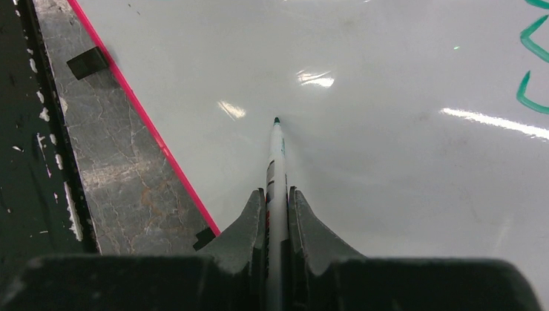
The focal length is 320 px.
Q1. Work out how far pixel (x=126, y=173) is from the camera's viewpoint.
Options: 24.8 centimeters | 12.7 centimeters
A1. 24.8 centimeters

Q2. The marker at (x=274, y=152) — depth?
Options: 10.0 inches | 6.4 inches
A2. 6.4 inches

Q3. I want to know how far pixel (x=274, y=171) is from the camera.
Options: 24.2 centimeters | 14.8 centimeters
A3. 14.8 centimeters

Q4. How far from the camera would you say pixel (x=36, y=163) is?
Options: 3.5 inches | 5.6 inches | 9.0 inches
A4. 9.0 inches

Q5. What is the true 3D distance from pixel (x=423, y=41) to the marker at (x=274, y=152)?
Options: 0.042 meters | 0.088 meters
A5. 0.088 meters

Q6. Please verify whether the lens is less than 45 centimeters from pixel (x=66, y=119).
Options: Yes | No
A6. Yes

